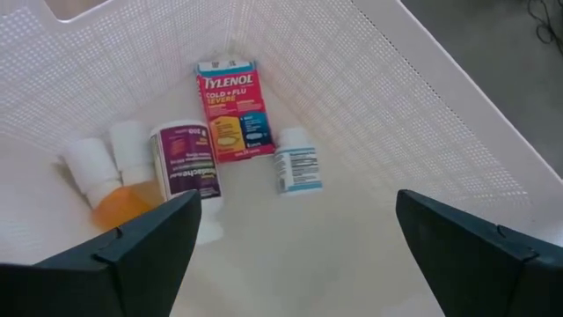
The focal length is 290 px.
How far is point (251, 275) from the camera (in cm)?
34.8
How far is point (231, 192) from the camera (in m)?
0.358
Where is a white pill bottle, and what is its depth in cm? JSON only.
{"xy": [180, 137], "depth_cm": 30.0}
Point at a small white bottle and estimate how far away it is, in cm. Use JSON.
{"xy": [296, 159], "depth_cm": 36.4}
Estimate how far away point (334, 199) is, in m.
0.389
